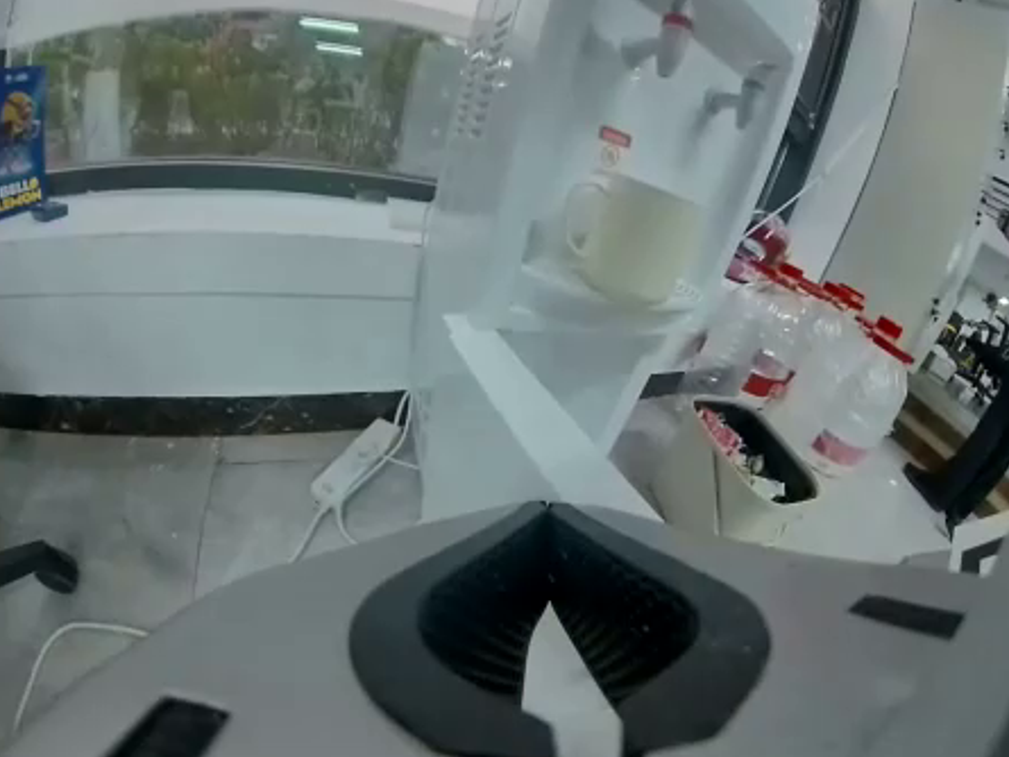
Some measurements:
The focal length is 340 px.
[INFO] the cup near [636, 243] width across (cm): 10.5
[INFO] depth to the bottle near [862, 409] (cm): 57.3
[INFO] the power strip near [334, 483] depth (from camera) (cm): 47.9
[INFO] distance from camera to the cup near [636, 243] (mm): 249
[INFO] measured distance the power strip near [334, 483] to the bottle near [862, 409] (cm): 102.4
